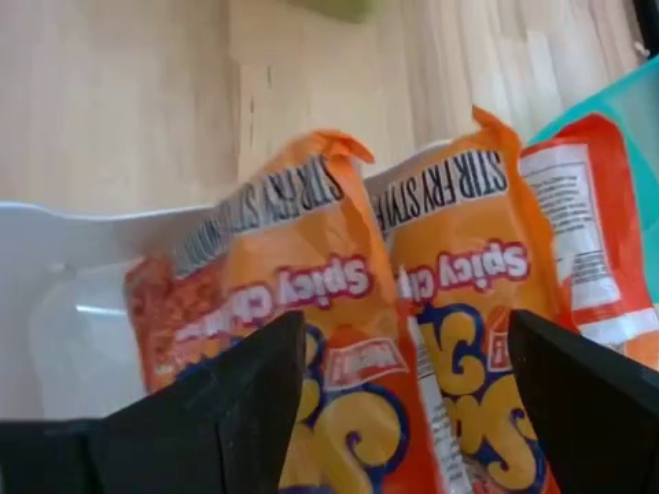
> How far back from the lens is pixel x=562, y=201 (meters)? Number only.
0.14
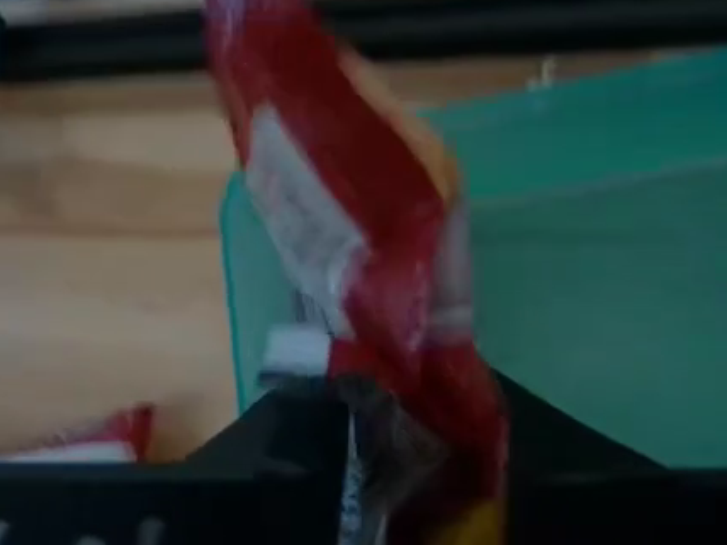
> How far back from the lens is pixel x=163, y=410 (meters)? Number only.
0.20
